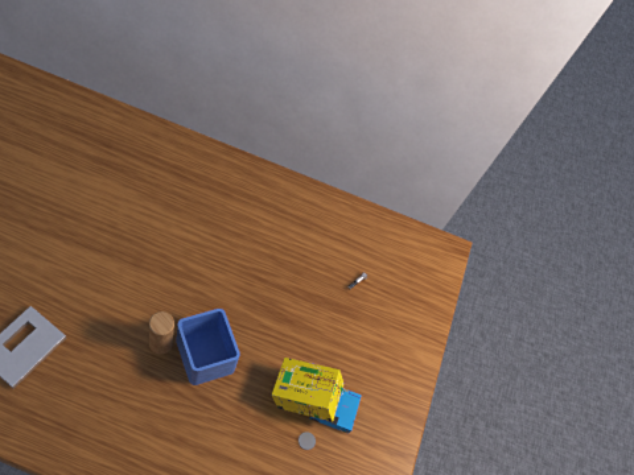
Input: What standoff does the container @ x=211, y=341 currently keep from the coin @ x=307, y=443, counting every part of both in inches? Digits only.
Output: 4
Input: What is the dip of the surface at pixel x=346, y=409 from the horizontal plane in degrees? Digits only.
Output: 0
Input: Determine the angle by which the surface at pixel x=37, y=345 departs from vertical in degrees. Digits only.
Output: 90
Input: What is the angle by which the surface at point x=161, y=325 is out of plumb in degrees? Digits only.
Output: 89
